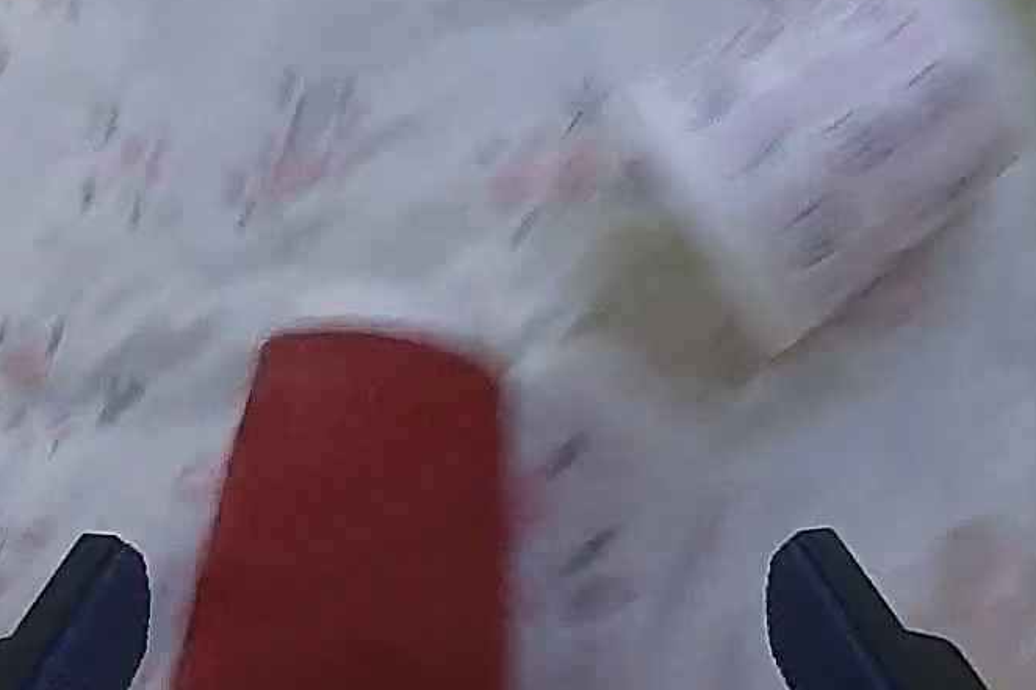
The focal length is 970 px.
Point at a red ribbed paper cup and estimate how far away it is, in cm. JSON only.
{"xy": [348, 629], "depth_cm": 17.7}
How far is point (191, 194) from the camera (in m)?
0.312
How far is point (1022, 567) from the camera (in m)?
0.175
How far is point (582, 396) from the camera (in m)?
0.235
